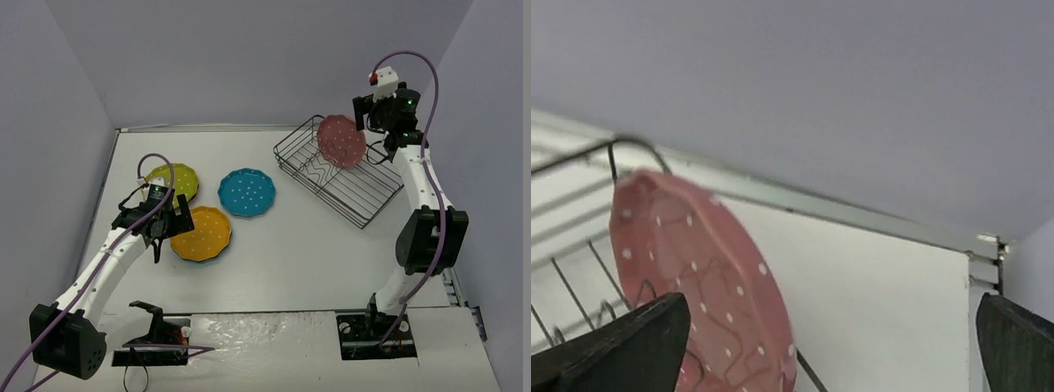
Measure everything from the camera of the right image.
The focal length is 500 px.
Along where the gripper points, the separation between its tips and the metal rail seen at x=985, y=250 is 270 mm.
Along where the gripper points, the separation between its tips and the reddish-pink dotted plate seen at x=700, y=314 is 93 mm.
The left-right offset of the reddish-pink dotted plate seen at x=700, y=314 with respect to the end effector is 85 mm left.
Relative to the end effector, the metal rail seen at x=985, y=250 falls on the right.
